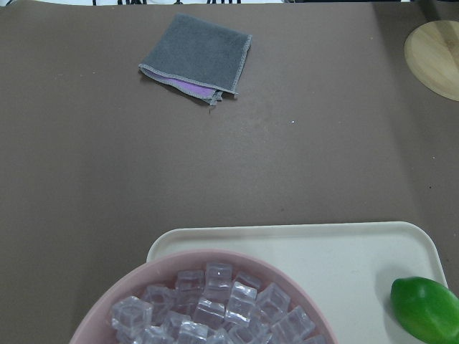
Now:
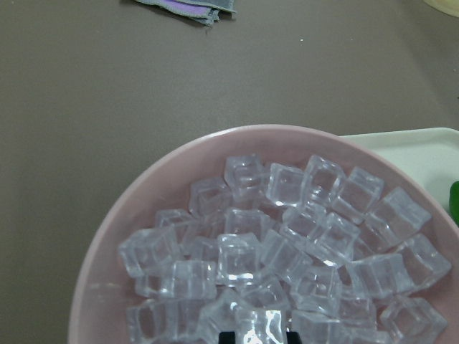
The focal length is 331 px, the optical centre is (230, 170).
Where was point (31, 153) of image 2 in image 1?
[59, 218]
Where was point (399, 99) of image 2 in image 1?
[372, 187]
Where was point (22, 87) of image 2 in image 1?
[57, 159]
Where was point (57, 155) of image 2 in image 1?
[77, 222]
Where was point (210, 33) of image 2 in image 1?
[213, 112]
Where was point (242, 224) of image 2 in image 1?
[197, 312]
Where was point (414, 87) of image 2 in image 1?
[389, 175]
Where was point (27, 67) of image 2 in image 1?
[62, 140]
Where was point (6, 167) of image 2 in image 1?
[40, 229]
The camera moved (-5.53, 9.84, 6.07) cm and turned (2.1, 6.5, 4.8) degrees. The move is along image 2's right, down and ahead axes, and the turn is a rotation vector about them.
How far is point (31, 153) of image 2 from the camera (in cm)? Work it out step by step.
Same point in image 1: (59, 218)
Lens distortion: small
Without the rotation = (59, 218) rotated by (-2.1, -6.5, -4.8) degrees = (12, 251)
Parallax in y = 251 - 153 = 98 px
Pixels from centre = 251 - 170 = 81 px
Depth = (focal length * move down - pixels from centre * move ahead) / parallax = (331 * 9.84 - 81 * 6.07) / 98 = (3257.04 - 491.67) / 98 = 2765.37 / 98 = 28.2 cm
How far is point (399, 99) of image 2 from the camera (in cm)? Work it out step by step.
Same point in image 1: (372, 187)
Lens distortion: small
Without the rotation = (372, 187) rotated by (-2.1, -6.5, -4.8) degrees = (331, 188)
Parallax in y = 188 - 99 = 89 px
Pixels from centre = 188 - 170 = 18 px
Depth = (focal length * move down - pixels from centre * move ahead) / parallax = (331 * 9.84 - 18 * 6.07) / 89 = (3257.04 - 109.26) / 89 = 3147.78 / 89 = 35.4 cm
